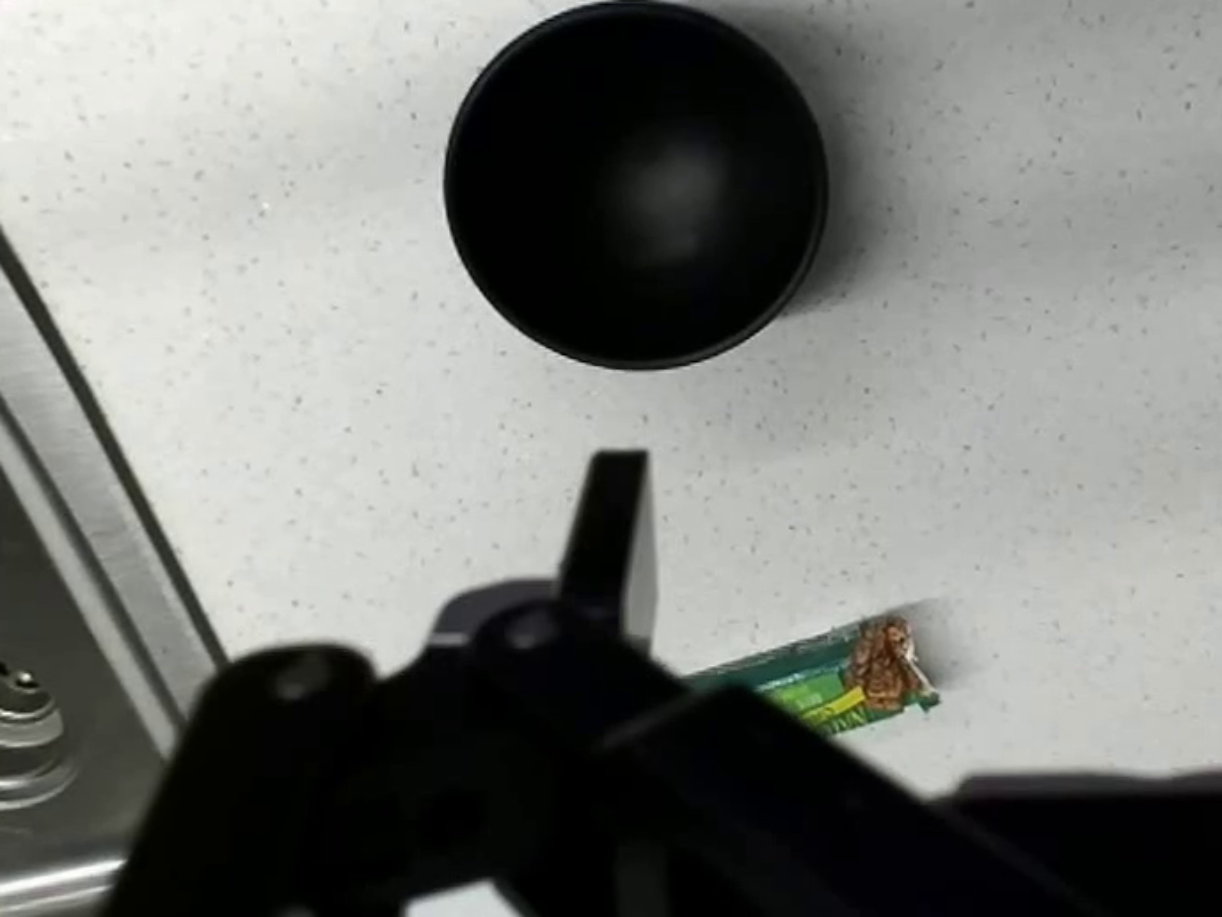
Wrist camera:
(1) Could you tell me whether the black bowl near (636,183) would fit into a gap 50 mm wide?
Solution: No
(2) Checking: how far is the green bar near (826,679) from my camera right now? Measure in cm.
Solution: 56 cm
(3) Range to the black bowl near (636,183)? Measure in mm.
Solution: 469 mm
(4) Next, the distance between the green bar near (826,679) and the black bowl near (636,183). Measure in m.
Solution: 0.23 m
